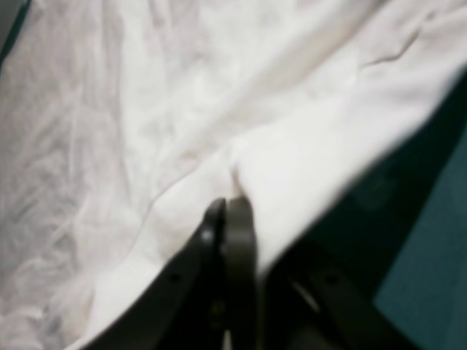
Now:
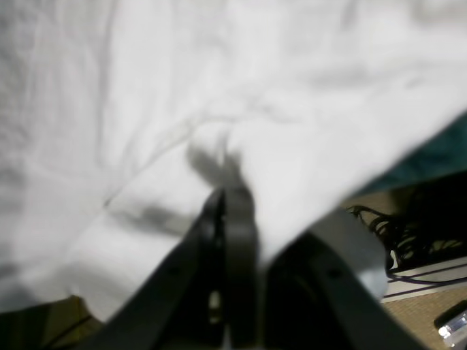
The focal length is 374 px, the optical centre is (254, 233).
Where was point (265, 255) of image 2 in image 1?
moved
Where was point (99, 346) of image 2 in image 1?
on the gripper
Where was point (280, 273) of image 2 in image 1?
on the gripper
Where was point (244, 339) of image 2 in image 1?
on the gripper
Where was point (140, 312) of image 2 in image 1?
on the gripper
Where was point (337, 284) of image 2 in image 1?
on the gripper
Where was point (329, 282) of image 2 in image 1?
on the gripper
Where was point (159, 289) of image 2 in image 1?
on the gripper
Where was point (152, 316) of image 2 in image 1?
on the gripper
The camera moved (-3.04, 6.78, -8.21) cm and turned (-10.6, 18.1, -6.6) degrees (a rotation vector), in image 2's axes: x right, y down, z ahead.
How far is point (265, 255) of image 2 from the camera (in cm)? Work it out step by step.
In image 1: it moved, so can't triangulate
Depth ≈ 9.4 cm
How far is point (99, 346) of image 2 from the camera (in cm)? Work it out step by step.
In image 1: it moves with the camera, so can't triangulate
Depth ≈ 6.3 cm
